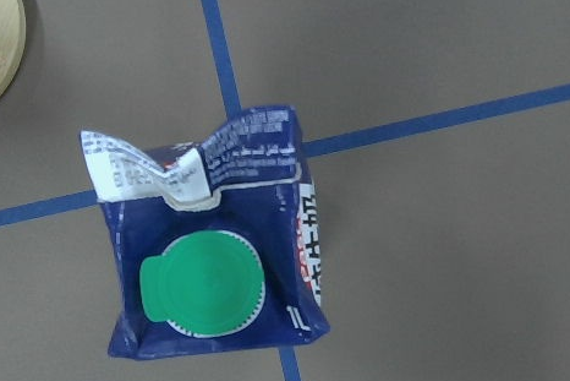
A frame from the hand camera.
Operator: If this photo were printed as a transparency, would the gable near column 196, row 163 appear on the right or left when viewed face-up?
Robot: left
Operator: In top-left-origin pixel coordinates, is the y of the milk near column 213, row 255 minus the y of the gable near column 196, row 163 negative or positive?
Robot: positive
Operator: Starting from the middle of the photo, should the arm slide right or left to touch the gable near column 196, row 163?
Robot: left
Operator: Plotting raw top-origin pixel (x, y) centers on a standard y-up chart, which point sits nearer the chart's top, the gable near column 196, row 163 or the cap near column 201, row 287?
Robot: the cap
